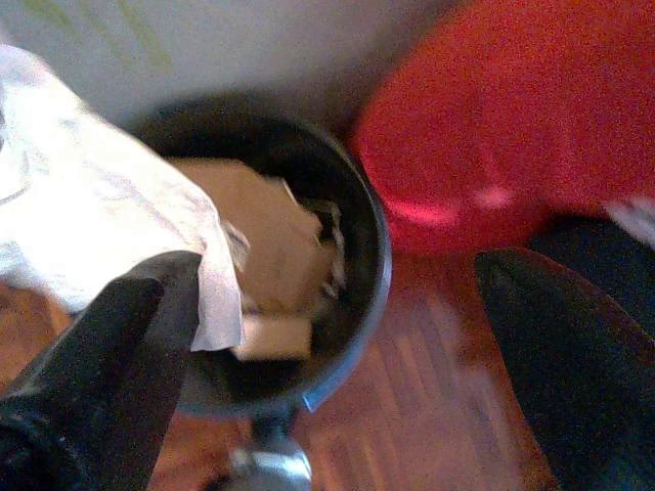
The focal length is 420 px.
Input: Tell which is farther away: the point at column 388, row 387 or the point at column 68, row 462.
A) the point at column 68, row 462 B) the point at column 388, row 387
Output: B) the point at column 388, row 387
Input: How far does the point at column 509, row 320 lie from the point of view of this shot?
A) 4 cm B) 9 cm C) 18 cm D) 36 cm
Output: B) 9 cm
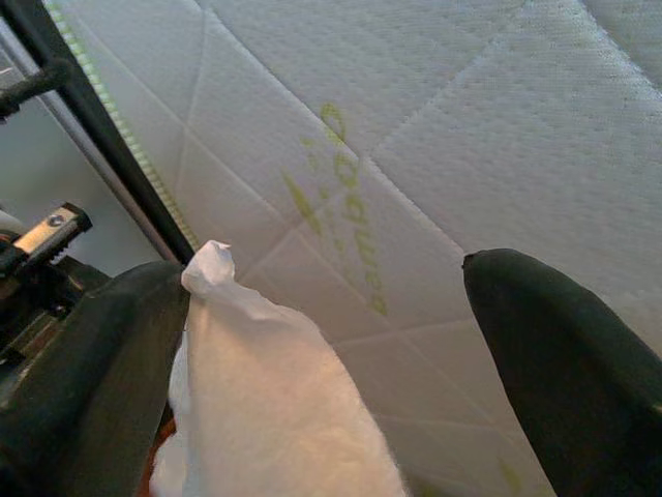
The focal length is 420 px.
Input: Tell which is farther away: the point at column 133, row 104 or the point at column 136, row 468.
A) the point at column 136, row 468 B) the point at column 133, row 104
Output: B) the point at column 133, row 104
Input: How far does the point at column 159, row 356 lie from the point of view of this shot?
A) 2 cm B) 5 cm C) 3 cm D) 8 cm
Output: D) 8 cm
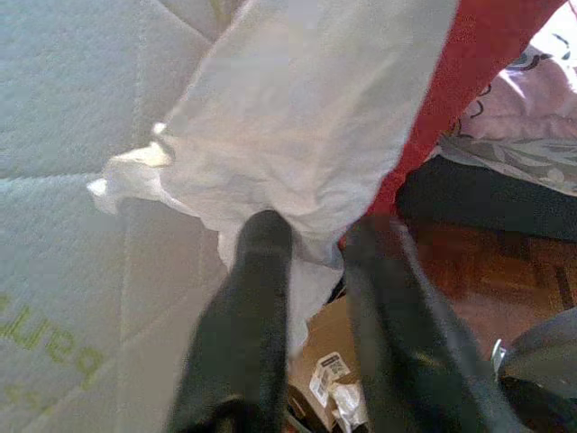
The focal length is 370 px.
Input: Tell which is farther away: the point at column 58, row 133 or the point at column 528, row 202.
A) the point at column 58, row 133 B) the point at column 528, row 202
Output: B) the point at column 528, row 202
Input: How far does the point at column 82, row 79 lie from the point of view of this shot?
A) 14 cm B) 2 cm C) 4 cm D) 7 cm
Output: A) 14 cm
